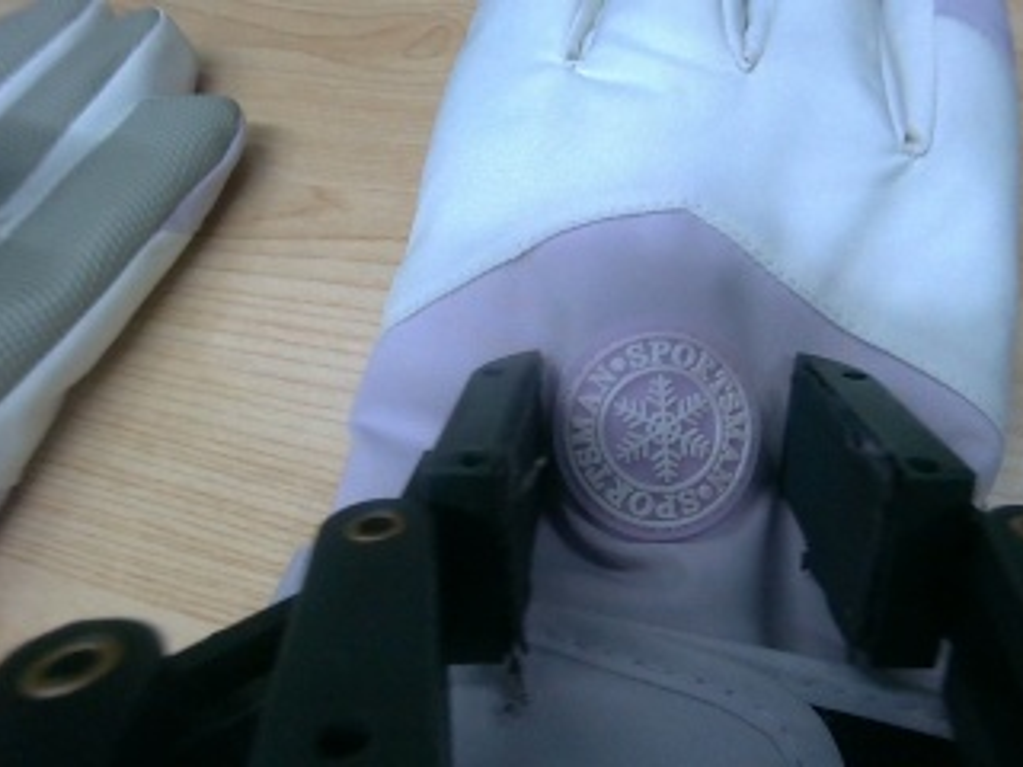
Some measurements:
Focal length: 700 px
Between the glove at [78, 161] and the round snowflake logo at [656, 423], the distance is 148 mm.
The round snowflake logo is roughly 24 mm across.
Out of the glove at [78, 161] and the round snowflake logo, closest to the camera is the round snowflake logo.
